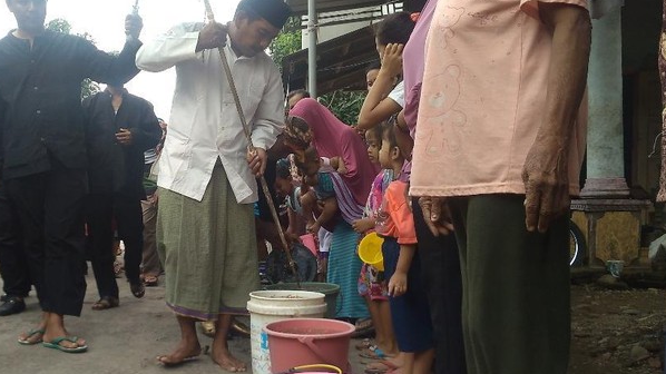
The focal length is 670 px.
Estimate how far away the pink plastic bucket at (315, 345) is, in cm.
283.6
